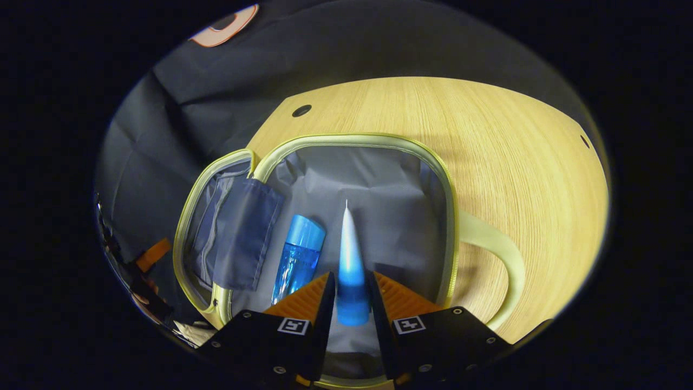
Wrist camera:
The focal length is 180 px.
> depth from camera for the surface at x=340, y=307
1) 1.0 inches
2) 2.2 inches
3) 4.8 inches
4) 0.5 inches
3
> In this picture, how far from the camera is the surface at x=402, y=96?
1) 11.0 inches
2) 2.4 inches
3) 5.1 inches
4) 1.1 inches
1
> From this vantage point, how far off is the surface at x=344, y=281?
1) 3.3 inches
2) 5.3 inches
2
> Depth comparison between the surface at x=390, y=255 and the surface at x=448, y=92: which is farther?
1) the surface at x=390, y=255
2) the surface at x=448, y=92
2
